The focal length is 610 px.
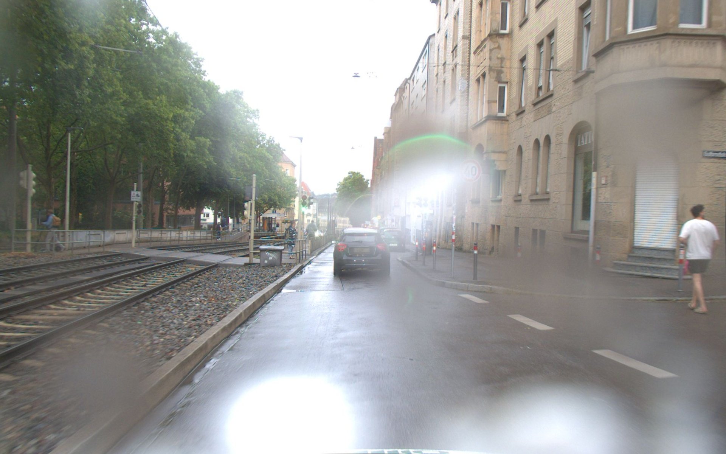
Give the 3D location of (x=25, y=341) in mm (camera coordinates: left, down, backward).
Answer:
(4953, 1624, -8804)

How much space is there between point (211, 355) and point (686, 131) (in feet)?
40.5

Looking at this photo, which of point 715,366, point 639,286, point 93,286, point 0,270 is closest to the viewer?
point 715,366

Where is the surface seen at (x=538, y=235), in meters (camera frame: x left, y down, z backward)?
(-6.07, 0.42, -21.83)

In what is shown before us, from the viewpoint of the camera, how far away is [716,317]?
977 centimetres

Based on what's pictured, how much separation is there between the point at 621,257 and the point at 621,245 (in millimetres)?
275

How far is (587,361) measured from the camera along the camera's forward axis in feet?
23.2

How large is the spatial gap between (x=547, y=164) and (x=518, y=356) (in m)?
15.2

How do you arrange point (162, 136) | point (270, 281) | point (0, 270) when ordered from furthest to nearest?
point (162, 136), point (0, 270), point (270, 281)

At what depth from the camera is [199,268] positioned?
896 inches

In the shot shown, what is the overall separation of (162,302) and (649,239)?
11.7 m

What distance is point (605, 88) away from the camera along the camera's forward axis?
15.0 metres

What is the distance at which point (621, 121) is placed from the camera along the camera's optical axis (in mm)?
15497

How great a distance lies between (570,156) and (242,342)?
45.4ft

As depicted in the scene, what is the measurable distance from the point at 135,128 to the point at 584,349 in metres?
40.9

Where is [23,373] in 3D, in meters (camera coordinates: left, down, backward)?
(3.80, 1.58, -6.72)

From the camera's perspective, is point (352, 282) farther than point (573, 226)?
No

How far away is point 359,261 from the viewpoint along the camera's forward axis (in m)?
18.1

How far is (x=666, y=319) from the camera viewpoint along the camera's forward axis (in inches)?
383

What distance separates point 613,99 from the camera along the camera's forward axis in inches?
599

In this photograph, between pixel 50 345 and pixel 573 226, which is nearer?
pixel 50 345

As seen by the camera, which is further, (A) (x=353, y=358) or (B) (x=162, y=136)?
(B) (x=162, y=136)

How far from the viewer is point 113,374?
20.5ft
